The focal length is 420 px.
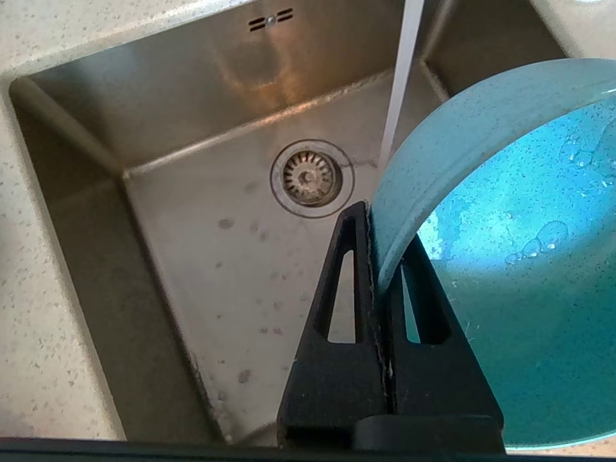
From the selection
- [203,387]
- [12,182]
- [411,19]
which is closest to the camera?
[411,19]

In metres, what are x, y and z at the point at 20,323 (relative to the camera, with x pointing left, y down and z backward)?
(0.209, 0.068, -0.313)

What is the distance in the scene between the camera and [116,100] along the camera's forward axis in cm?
46.6

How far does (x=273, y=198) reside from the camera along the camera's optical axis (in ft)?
1.946

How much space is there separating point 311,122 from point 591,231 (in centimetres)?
51.1

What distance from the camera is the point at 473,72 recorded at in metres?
0.551

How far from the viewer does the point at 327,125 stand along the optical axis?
24.67 inches

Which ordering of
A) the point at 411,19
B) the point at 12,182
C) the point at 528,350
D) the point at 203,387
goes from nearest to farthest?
the point at 528,350
the point at 411,19
the point at 12,182
the point at 203,387

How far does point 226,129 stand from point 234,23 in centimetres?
17.9

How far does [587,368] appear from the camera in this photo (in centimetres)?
13.9

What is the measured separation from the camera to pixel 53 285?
32.1cm

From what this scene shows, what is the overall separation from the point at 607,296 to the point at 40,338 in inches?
13.70

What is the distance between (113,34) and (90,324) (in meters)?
0.264

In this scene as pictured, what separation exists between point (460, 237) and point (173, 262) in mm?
461

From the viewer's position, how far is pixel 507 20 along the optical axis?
46.3cm

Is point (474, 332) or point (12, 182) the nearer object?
point (474, 332)

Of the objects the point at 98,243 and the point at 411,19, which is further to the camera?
the point at 98,243

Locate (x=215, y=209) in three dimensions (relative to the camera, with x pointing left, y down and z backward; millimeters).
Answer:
(126, -29, -584)

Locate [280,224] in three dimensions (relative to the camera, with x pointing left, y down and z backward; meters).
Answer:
(0.037, -0.008, -0.583)

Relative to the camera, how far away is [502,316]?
0.528 ft

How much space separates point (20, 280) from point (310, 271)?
32.8 centimetres

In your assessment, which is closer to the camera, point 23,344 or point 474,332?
point 474,332

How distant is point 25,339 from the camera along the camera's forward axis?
12.19 inches
